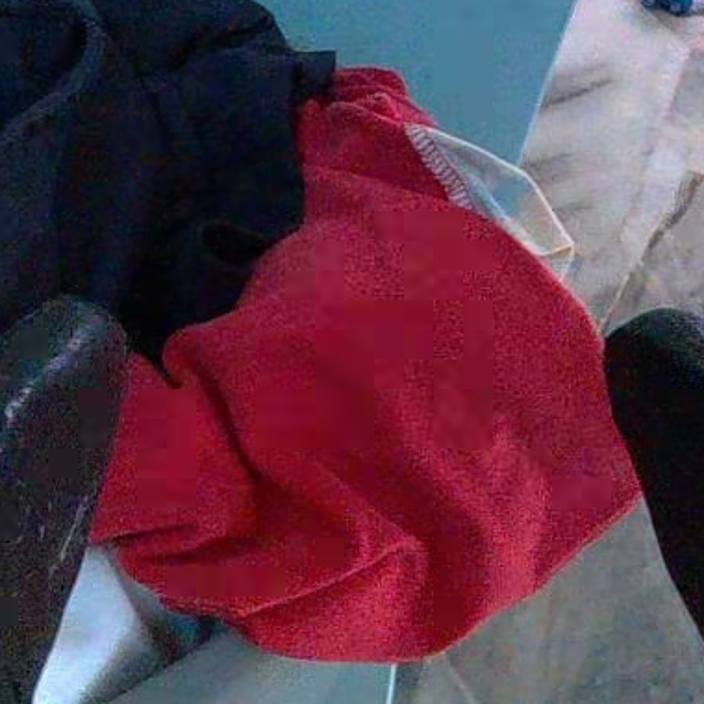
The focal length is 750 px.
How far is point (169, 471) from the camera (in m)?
0.167
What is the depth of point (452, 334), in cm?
17.3
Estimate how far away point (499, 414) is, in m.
0.165
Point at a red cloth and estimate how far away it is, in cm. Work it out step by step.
Location: (371, 456)
Edge pixels: (148, 586), (526, 253)
Size in pixels = √((526 - 148)² + (586 - 253)²) = 504 px
Physical size ≈ 11.4 cm
Depth = focal length × physical size / size in pixels = 750 × 11.4 / 504 = 17.0 cm
